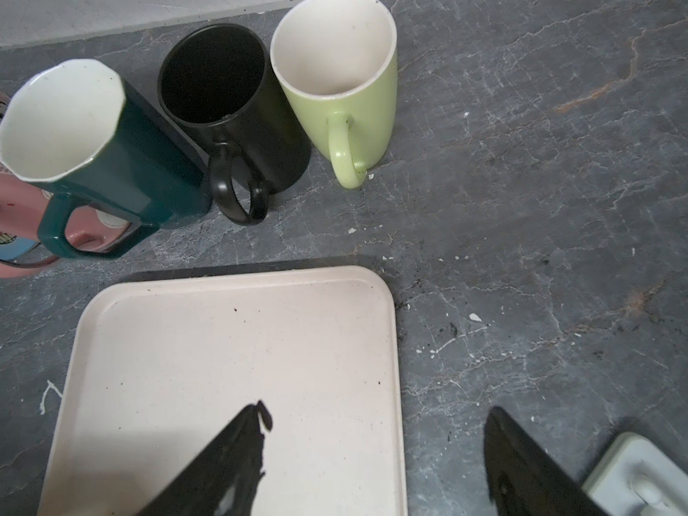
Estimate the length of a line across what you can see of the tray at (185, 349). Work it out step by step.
Actual size: about 27.0 cm
Edges: (64, 391), (399, 391)
Apparent size = 399 - 64 = 335 px
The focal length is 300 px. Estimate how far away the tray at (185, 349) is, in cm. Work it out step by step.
Depth = focal length * actual size / apparent size = 300 * 27.0 / 335 = 24.2 cm
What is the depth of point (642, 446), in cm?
19.3
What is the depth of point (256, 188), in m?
0.257
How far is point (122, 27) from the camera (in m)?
0.380
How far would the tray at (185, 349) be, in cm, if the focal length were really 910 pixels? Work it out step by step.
Depth = focal length * actual size / apparent size = 910 * 27.0 / 335 = 73.3 cm
